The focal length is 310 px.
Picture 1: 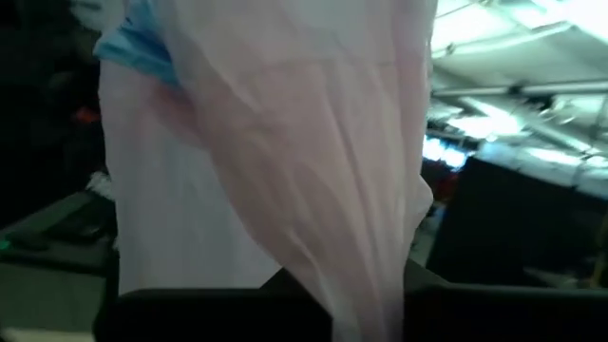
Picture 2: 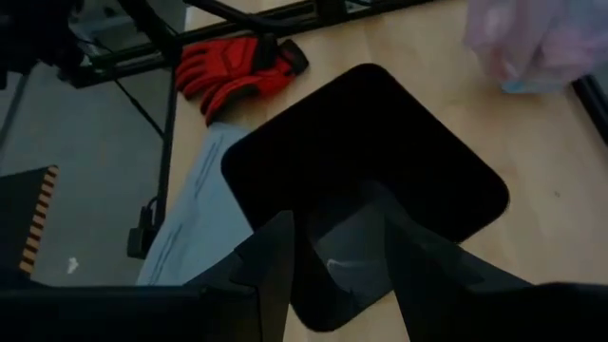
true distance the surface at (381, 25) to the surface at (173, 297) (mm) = 810
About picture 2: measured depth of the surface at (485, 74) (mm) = 606
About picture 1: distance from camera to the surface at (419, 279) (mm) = 60
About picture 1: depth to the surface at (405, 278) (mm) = 62
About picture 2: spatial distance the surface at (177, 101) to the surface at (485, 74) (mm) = 668
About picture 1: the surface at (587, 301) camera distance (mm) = 34
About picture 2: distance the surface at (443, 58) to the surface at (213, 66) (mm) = 483
